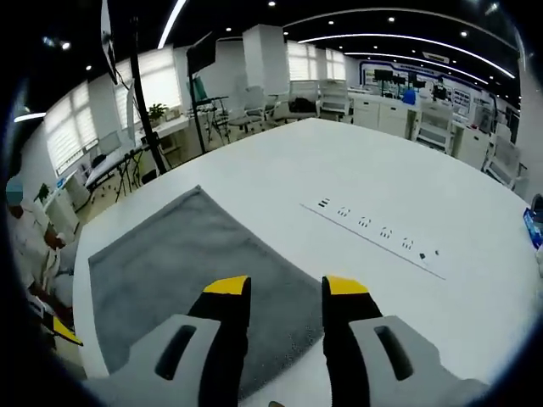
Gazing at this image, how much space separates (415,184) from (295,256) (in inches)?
13.55

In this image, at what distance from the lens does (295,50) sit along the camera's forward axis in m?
4.164

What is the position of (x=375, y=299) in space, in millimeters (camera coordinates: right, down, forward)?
(115, 124, 170)

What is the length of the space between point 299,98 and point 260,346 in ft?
8.479

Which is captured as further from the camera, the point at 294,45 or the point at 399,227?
the point at 294,45

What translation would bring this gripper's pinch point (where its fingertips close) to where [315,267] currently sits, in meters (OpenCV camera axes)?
(0.035, 0.037, 0.095)

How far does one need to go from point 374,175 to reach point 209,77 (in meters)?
4.777

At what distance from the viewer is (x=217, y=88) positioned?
3.780m

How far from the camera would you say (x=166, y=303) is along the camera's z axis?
7.04 inches

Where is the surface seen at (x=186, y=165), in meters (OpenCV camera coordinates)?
(-0.323, -0.111, 0.547)

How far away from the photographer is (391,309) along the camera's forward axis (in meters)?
0.154

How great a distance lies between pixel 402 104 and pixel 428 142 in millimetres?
741

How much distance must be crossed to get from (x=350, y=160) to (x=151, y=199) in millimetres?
560

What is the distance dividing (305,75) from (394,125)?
4159mm

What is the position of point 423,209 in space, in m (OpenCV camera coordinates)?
(0.288, 0.024, 0.276)

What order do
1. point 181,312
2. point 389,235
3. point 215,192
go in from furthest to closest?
point 215,192 → point 389,235 → point 181,312

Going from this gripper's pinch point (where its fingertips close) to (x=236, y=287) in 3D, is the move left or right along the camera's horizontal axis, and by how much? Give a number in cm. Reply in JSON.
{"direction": "left", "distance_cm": 3.6}

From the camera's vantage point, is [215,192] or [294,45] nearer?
[215,192]

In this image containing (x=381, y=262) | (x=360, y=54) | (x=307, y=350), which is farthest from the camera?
(x=360, y=54)

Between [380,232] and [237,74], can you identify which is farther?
[237,74]

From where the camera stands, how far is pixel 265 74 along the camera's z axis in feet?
11.076

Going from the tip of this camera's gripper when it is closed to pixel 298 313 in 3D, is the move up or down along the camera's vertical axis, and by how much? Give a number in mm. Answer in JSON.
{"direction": "down", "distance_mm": 76}

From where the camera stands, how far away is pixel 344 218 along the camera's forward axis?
29.1cm

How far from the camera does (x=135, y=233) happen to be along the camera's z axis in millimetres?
294

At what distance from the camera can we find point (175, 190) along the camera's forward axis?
0.421 meters

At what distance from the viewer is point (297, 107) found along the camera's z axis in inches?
89.85

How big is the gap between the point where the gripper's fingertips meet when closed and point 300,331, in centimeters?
9.4
